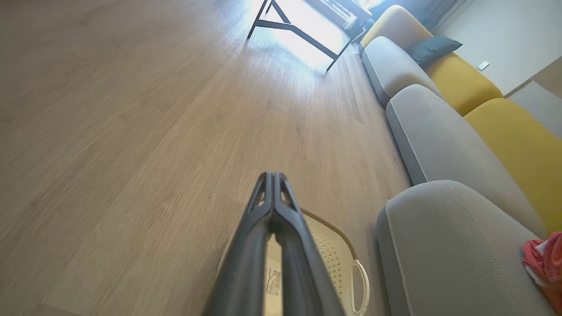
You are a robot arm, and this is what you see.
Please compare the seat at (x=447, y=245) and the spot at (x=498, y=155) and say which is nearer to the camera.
the seat at (x=447, y=245)
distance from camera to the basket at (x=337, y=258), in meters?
0.520 meters
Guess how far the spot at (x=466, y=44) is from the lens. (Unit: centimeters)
225.0 centimeters
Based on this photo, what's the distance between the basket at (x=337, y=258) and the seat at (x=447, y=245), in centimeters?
28.1 centimeters
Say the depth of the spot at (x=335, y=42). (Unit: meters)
2.305 meters
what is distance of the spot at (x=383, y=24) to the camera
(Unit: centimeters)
237.2 centimeters
